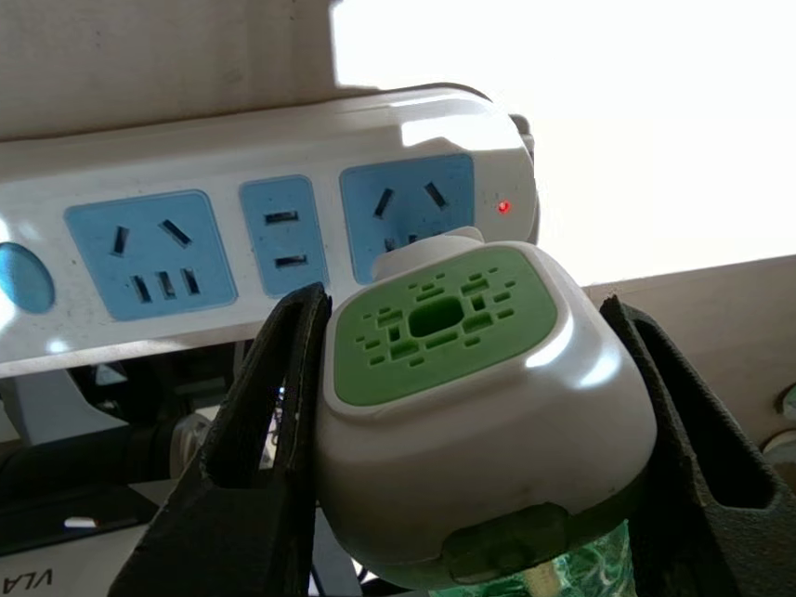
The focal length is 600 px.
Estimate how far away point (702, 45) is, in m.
0.168
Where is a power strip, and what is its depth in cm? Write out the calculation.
Location: (32, 249)
Edge pixels: (170, 125), (196, 332)
Span in pixels = √((196 - 170)² + (332 - 125)²) = 209 px
True span ≈ 5.7 cm
Distance = focal length × true span / span in pixels = 600 × 5.7 / 209 = 16.4 cm
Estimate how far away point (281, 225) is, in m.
0.160
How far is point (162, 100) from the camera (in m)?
0.158
